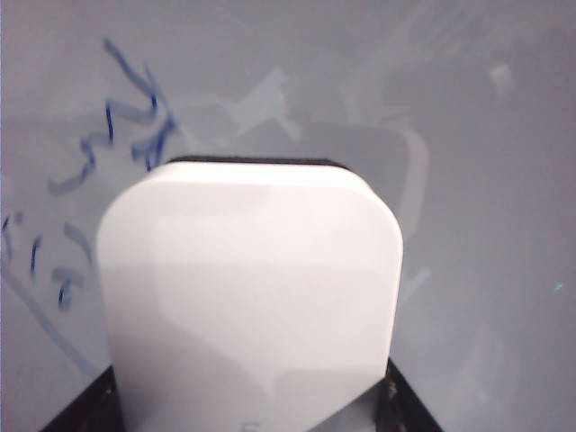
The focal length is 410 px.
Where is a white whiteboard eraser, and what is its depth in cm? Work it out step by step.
Pixel: (251, 297)
Opposite edges: (104, 296), (396, 296)
Apparent size = 396 − 104 = 292 px
True size ≈ 6.0 cm
Distance = focal length × true size / apparent size = 410 × 6.0 / 292 = 8.4 cm
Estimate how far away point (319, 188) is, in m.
0.08
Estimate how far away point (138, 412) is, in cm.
8.9
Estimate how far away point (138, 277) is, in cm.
8.2
